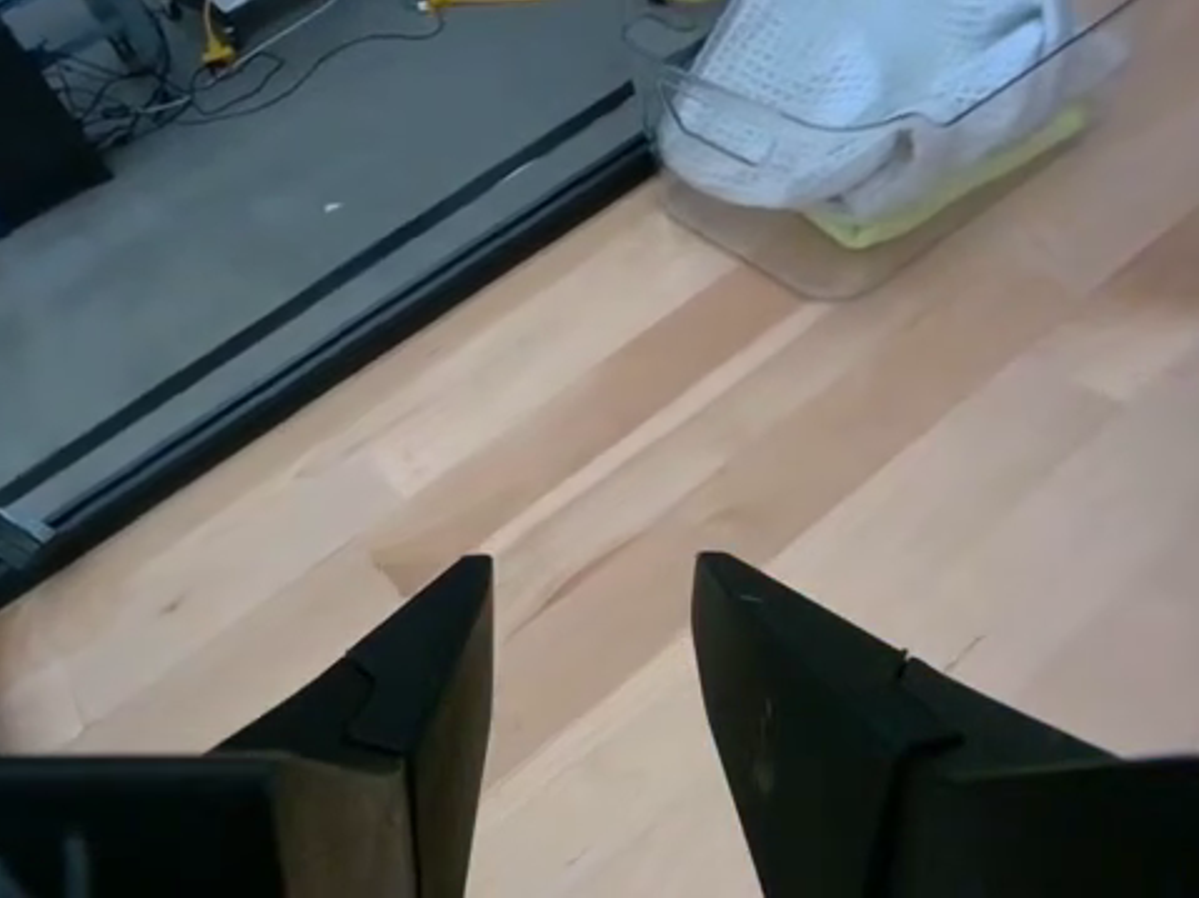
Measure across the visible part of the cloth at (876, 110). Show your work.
Real span: about 20.5 cm
Edges: (669, 110), (1062, 110)
Span in the image = 1062 - 669 = 393 px
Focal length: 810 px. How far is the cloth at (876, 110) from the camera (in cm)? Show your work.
Depth = focal length * real span / span in the image = 810 * 20.5 / 393 = 42.3 cm
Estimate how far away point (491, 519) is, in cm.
38.3
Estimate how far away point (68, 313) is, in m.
2.16
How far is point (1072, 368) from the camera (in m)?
0.36
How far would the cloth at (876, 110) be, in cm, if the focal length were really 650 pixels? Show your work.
Depth = focal length * real span / span in the image = 650 * 20.5 / 393 = 33.9 cm
